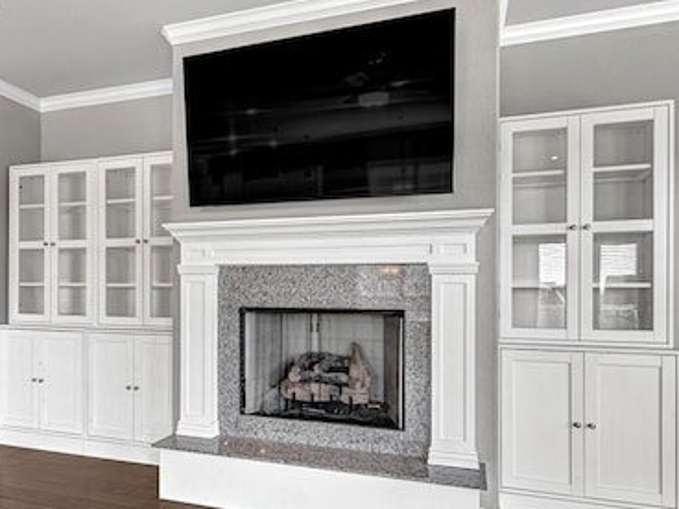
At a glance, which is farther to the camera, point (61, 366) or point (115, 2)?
point (61, 366)

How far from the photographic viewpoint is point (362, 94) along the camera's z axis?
2850mm

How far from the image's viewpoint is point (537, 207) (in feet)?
10.2

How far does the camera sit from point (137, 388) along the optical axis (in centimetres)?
354

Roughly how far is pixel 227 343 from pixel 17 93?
290cm

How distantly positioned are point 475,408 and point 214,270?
163cm

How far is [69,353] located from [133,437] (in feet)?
2.64

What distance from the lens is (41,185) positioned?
3.99m

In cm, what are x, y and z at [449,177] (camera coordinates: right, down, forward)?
(55, -38, 275)

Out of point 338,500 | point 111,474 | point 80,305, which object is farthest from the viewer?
point 80,305

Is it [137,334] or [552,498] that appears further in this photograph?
[137,334]

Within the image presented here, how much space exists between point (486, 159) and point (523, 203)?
1.80ft

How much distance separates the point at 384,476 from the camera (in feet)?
8.14

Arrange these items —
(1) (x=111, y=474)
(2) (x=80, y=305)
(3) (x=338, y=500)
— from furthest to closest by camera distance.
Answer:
(2) (x=80, y=305) → (1) (x=111, y=474) → (3) (x=338, y=500)

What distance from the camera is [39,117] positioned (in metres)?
4.40

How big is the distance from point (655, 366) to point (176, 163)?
287 centimetres

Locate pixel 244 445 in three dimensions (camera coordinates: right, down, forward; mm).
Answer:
(-547, 1087, 2863)

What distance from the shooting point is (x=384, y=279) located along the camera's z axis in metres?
2.82

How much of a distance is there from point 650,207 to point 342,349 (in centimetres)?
182

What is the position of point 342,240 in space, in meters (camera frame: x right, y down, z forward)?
(0.00, -0.07, 2.83)

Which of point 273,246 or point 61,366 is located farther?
point 61,366

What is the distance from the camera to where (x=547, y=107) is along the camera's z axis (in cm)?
326

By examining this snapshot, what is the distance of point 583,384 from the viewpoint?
2.78 meters
